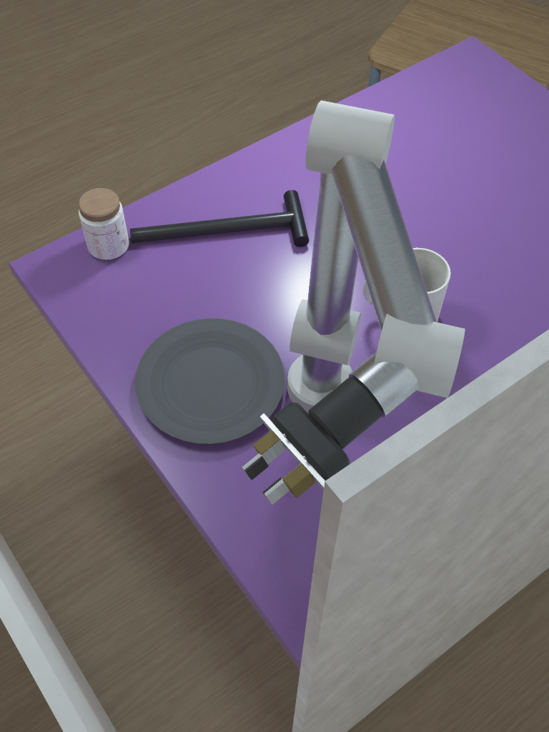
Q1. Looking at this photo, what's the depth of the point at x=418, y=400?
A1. approximately 4.1 ft

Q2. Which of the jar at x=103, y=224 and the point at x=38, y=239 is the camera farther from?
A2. the point at x=38, y=239

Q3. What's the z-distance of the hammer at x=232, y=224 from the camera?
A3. approximately 4.7 ft

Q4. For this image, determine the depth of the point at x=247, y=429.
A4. approximately 4.0 ft

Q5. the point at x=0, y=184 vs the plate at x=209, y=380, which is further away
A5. the point at x=0, y=184

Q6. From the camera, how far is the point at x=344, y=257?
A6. approximately 3.3 ft

